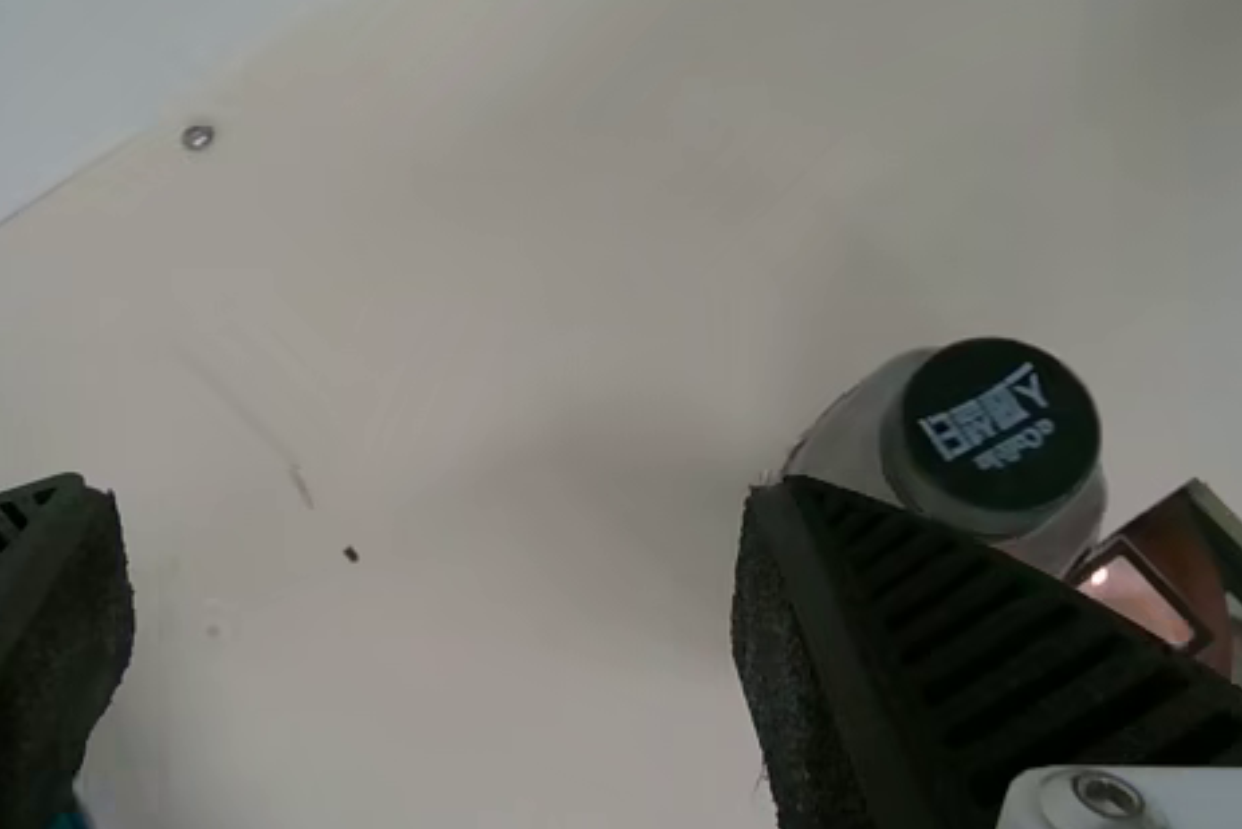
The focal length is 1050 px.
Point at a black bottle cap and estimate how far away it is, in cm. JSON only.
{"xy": [999, 438], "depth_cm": 20.7}
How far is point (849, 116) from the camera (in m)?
0.426
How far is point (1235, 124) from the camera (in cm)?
40.2
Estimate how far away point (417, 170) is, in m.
0.445
